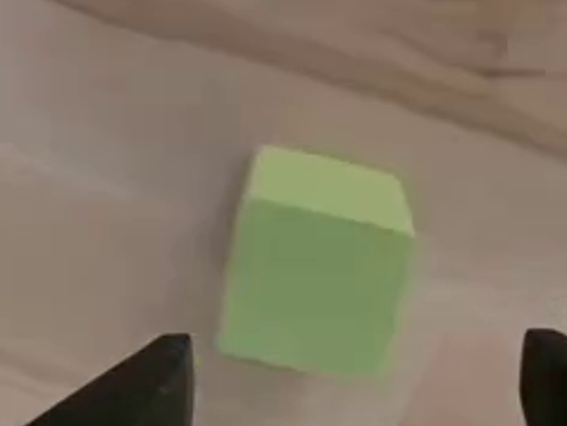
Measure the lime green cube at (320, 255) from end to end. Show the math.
Real size ≈ 4.1 cm
Opposite edges: (298, 369), (340, 161)
Apparent size = √((340 − 298)² + (369 − 161)²) = 212 px
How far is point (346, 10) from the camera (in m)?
0.144
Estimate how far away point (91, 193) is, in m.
0.159
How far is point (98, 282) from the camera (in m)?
0.167
